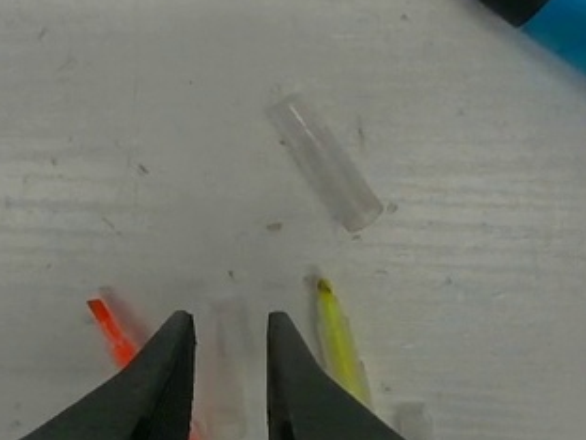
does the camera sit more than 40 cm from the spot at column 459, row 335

No.

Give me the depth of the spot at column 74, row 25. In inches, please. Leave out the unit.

6.2

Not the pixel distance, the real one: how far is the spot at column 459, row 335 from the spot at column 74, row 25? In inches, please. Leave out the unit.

4.6

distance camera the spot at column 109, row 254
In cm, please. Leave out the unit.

17.3

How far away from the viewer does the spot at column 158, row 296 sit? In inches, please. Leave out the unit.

6.9

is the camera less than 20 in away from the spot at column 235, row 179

Yes.

